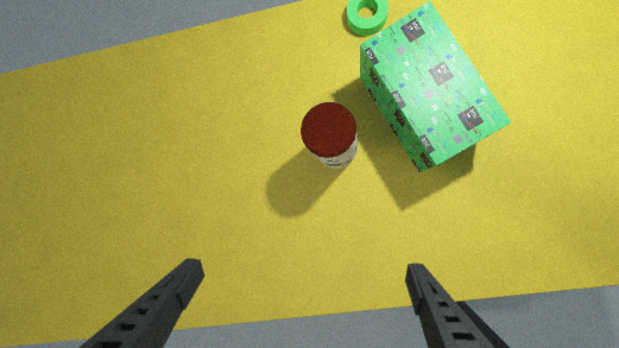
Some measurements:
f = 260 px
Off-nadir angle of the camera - 12 degrees
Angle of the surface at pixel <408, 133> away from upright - 1 degree
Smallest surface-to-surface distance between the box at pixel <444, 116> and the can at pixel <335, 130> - 5.6 centimetres
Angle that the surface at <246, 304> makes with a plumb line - 90 degrees
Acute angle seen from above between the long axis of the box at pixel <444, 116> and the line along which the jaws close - 59 degrees
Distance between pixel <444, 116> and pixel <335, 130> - 13.4 centimetres
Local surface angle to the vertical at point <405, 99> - 90 degrees
